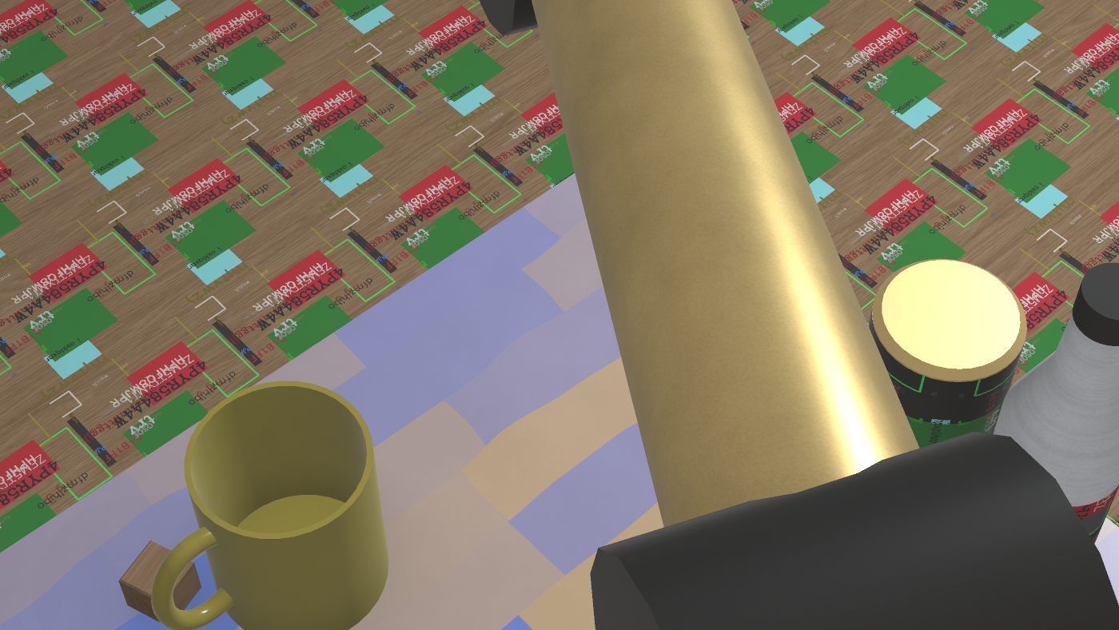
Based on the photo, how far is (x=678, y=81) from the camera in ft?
1.894

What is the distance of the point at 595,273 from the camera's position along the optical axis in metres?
1.077

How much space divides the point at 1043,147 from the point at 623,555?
6.187 ft

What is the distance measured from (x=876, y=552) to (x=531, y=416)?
61.6 cm

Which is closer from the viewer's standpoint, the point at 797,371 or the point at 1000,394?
the point at 797,371

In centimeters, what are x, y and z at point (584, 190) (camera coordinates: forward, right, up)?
(58.6, 0.8, 3.8)

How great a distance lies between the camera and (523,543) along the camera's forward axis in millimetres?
971

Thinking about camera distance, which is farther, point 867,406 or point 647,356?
point 647,356

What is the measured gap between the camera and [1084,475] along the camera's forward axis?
83.0 centimetres

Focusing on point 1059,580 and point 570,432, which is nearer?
point 1059,580

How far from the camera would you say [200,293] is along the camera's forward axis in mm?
2078

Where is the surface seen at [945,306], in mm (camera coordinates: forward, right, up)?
(924, 186, 4)

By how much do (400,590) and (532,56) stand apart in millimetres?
1416

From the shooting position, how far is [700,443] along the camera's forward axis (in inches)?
18.35

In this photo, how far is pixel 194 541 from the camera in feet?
2.853

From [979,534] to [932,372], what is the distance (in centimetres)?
50.1

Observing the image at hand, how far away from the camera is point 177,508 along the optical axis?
3.226 feet

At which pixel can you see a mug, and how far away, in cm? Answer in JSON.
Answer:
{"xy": [278, 487], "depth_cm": 97.3}
